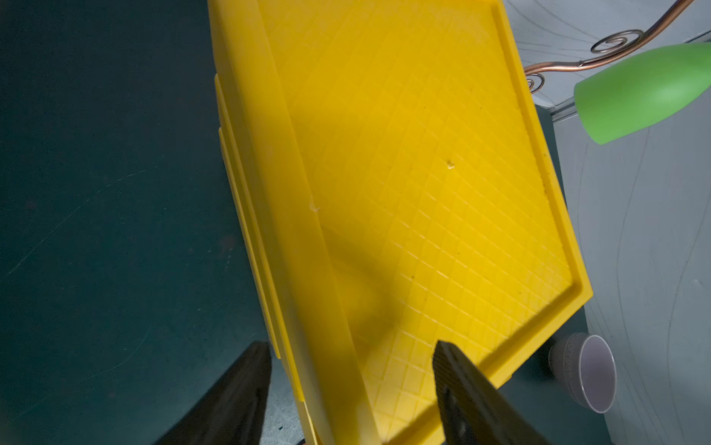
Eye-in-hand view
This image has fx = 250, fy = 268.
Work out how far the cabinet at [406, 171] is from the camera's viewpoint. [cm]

11.5

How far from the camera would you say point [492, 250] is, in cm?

13.5

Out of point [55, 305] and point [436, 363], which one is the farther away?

point [55, 305]

